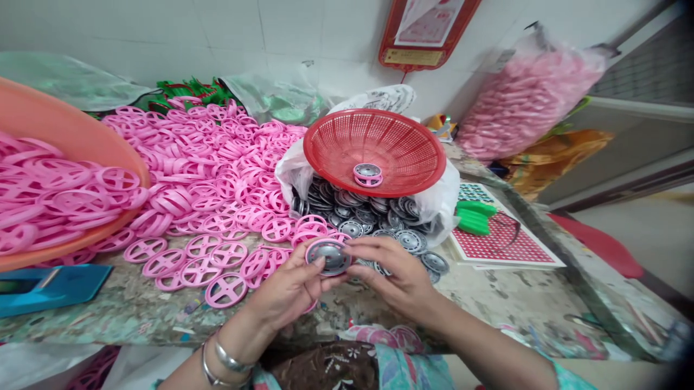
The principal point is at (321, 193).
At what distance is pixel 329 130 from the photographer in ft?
1.338

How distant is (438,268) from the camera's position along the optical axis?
1.128 feet

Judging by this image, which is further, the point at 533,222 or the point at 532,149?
the point at 532,149

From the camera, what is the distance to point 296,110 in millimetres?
697

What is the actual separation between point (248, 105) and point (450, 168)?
2.451 feet

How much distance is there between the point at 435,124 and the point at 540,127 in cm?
42.2

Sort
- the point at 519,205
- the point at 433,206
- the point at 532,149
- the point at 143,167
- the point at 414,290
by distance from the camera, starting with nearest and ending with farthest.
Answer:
the point at 414,290 < the point at 433,206 < the point at 143,167 < the point at 519,205 < the point at 532,149

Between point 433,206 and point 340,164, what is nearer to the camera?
point 433,206

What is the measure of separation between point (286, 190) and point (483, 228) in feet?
1.539

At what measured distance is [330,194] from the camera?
407mm

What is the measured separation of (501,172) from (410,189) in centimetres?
127.8

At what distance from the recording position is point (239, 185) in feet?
1.367

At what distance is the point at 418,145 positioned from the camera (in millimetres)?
401

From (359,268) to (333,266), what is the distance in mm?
64

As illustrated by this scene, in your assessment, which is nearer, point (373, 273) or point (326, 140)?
point (373, 273)

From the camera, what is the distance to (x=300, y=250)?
24.4cm

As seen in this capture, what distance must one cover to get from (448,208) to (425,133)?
8.90 inches

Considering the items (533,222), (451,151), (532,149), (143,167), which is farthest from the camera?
(532,149)

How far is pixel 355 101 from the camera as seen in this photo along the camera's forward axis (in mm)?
588

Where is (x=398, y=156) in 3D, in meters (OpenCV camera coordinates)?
(0.199, -0.129, 0.439)

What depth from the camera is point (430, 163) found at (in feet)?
1.202

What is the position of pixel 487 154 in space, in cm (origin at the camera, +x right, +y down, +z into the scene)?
(86.5, -27.4, 88.5)

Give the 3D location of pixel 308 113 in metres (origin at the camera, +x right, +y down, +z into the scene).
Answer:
(-0.061, -0.462, 0.726)
